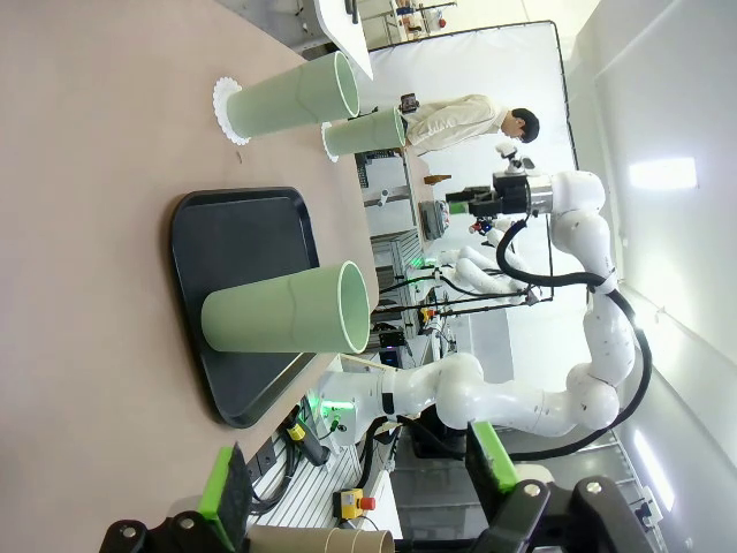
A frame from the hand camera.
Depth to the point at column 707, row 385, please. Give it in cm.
224.8
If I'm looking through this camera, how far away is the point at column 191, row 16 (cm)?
40.4
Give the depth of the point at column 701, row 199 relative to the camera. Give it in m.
2.242
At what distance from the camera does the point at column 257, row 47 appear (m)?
0.570
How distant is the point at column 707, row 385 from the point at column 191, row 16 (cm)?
347.3
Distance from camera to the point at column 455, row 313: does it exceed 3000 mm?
No.
